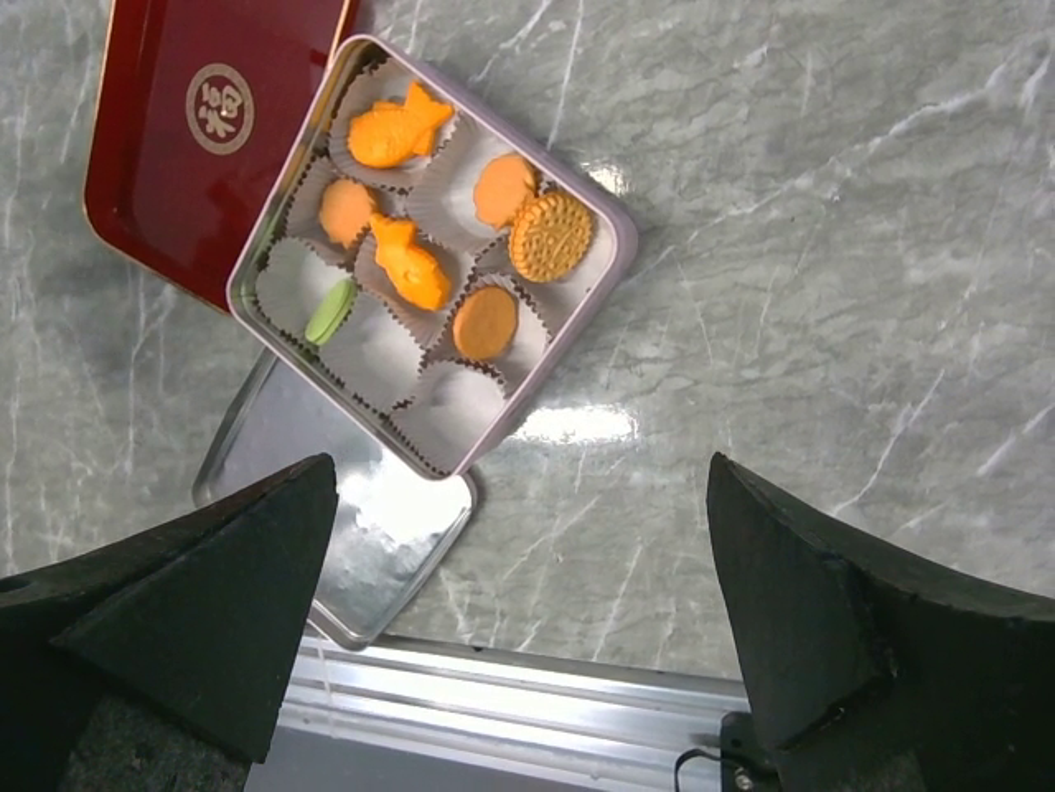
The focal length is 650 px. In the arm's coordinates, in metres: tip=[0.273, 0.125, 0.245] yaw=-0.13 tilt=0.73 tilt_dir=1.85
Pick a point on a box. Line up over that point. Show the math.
Box: at (614, 264)
Going straight down, the gripper lands at: (673, 339)
Error right in the picture ≈ -0.023 m
Error up in the picture ≈ 0.042 m
Picture right, in the arm's axes = (cos(yaw), sin(yaw)) = (cos(-0.13), sin(-0.13)) = (0.992, -0.130)
Picture up, in the arm's axes = (-sin(yaw), cos(yaw)) = (0.130, 0.992)
Move = error right × picture right + error up × picture up = -0.023 × (0.992, -0.130) + 0.042 × (0.130, 0.992) = (-0.017, 0.045) m
Target = tip + move = (0.273, 0.125) + (-0.017, 0.045) = (0.256, 0.170) m
Length of the move = √((-0.017)² + 0.045²) = 0.048 m
Lined up before the move (within 0.02 m)? 0.048 ≥ 0.02, so no
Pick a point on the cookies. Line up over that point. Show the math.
Cookies: at (407, 261)
Going straight down, the gripper lands at: (673, 339)
Error right in the picture ≈ -0.146 m
Error up in the picture ≈ 0.042 m
Picture right, in the arm's axes = (cos(yaw), sin(yaw)) = (cos(-0.13), sin(-0.13)) = (0.992, -0.130)
Picture up, in the arm's axes = (-sin(yaw), cos(yaw)) = (0.130, 0.992)
Move = error right × picture right + error up × picture up = -0.146 × (0.992, -0.130) + 0.042 × (0.130, 0.992) = (-0.139, 0.061) m
Target = tip + move = (0.273, 0.125) + (-0.139, 0.061) = (0.134, 0.186) m
Length of the move = √((-0.139)² + 0.061²) = 0.152 m
Lined up before the move (within 0.02 m)? 0.152 ≥ 0.02, so no
